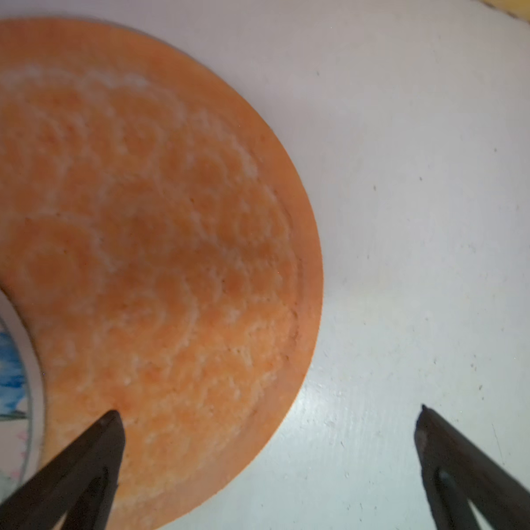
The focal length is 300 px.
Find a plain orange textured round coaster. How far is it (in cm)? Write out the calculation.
Pixel: (126, 221)
Opposite edges: (12, 301), (266, 123)
Apparent size = sqrt((266 - 12)^2 + (301 - 123)^2) = 310 px
Physical size ≈ 13.3 cm
Depth = focal length * physical size / apparent size = 300 * 13.3 / 310 = 12.9 cm
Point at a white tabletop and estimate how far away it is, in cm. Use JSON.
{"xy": [484, 229], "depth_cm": 21.1}
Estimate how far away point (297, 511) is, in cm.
17.7
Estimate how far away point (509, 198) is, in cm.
21.7
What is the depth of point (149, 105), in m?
0.13
